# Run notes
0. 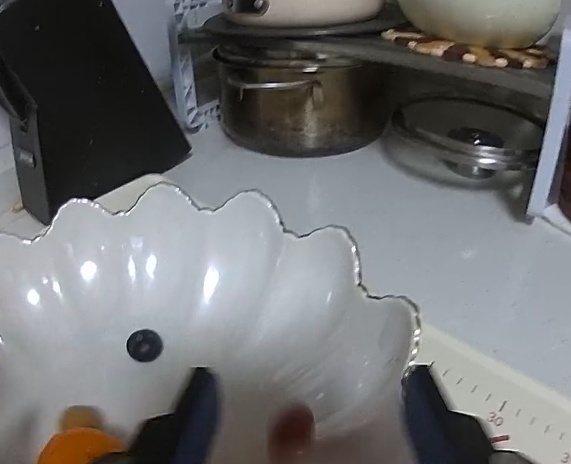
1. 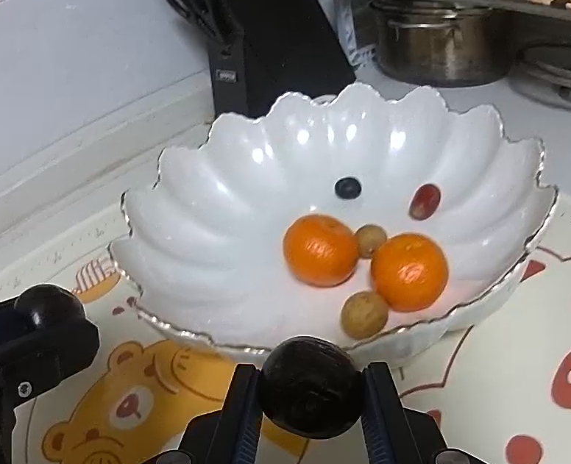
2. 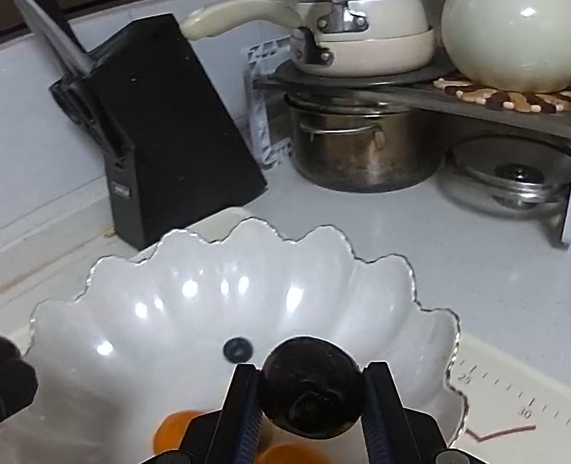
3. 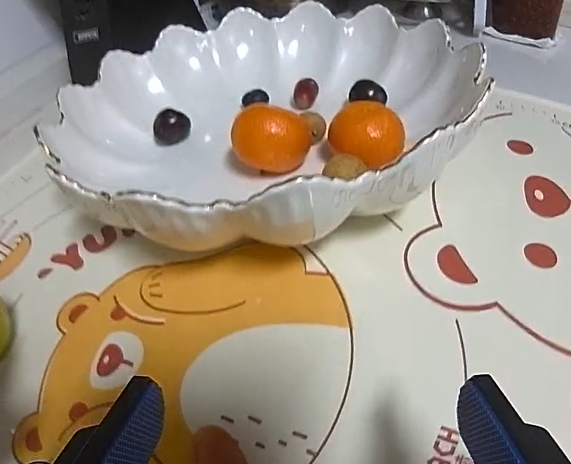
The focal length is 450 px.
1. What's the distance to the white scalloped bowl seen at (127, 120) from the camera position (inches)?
12.9
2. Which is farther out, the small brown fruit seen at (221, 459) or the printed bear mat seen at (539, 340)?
printed bear mat
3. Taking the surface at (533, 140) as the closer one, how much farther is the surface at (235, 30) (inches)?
2.9
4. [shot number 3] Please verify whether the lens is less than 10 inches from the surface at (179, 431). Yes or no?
Yes.
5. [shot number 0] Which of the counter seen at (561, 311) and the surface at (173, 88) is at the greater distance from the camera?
surface at (173, 88)
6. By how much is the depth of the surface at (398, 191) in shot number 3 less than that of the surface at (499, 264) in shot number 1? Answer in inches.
1.9
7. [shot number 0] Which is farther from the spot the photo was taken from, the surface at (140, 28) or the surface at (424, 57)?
surface at (140, 28)
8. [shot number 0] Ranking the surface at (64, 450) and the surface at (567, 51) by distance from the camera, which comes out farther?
surface at (567, 51)
